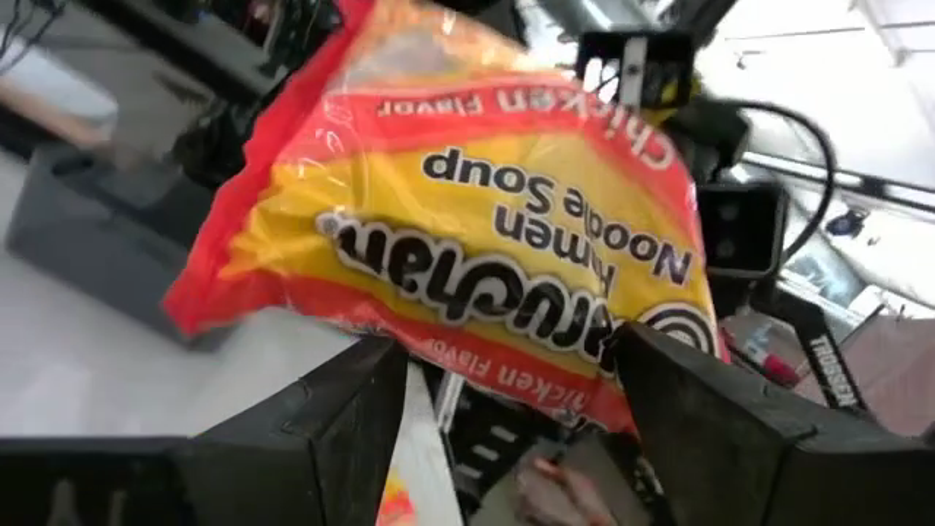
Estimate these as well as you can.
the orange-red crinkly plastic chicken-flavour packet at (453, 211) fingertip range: 3.6 cm.
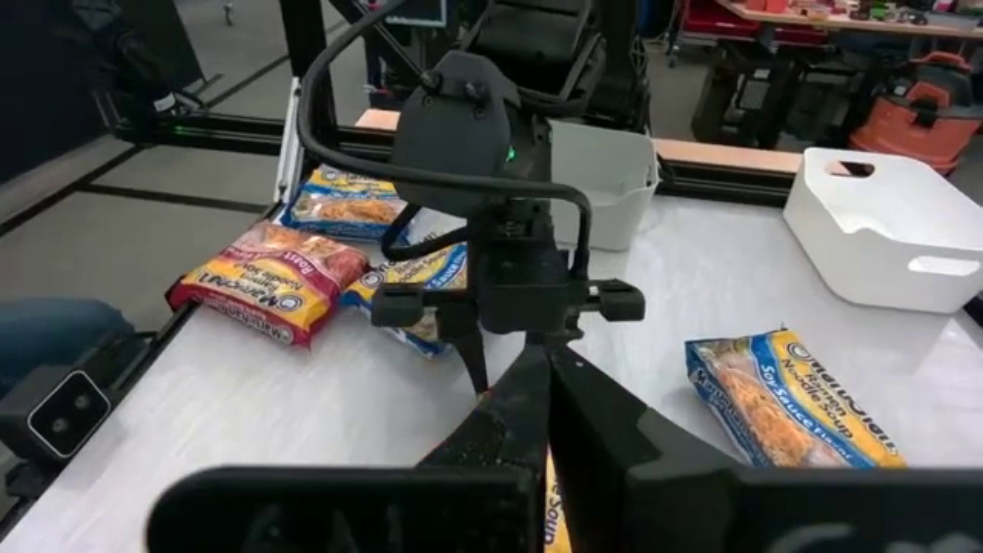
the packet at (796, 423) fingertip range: 30.4 cm.
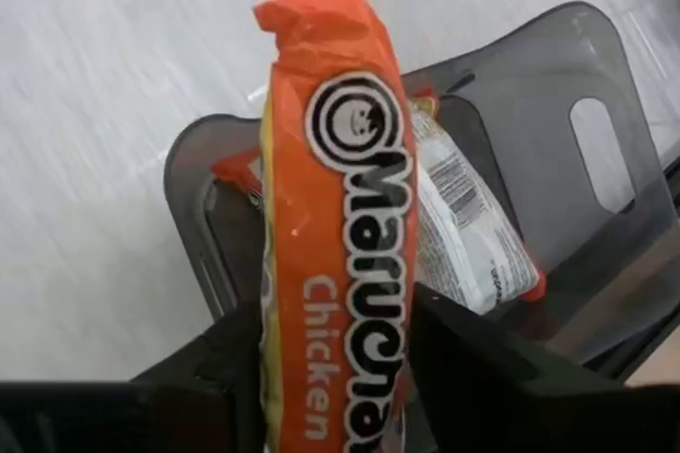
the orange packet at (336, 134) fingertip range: 5.4 cm.
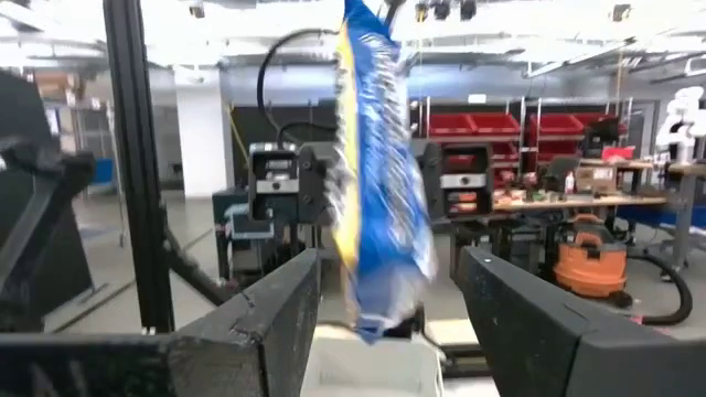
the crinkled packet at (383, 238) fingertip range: 3.7 cm.
